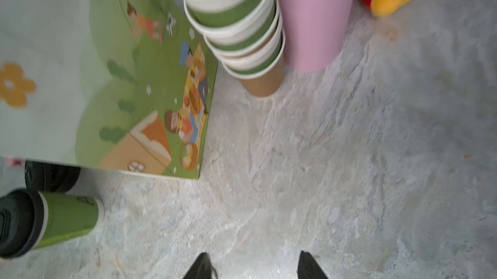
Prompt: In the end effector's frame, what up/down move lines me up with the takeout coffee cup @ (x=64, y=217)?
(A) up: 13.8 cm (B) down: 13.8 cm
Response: (B) down: 13.8 cm

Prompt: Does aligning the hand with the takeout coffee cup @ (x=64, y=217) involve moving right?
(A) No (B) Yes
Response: (A) No

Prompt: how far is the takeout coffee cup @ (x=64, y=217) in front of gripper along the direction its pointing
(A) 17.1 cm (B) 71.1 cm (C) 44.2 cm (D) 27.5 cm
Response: (A) 17.1 cm

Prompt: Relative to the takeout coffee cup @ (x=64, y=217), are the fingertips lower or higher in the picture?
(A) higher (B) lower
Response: (B) lower

